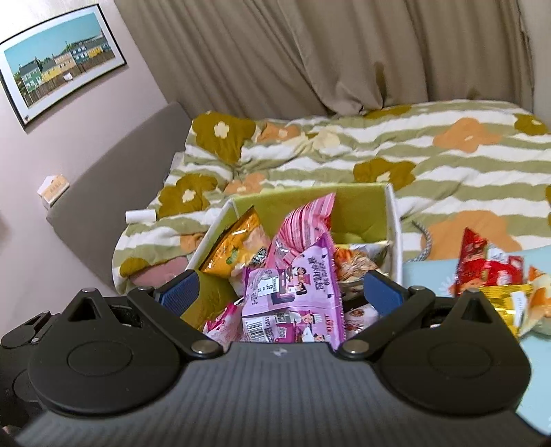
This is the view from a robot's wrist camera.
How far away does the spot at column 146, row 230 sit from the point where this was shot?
0.863 metres.
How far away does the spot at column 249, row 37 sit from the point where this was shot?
1.111 metres.
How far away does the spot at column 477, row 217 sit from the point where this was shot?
0.528 metres.
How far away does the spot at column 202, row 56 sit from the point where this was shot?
1.251 metres.
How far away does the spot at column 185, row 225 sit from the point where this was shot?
0.851 metres.
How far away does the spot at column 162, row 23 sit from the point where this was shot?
1.102 metres.
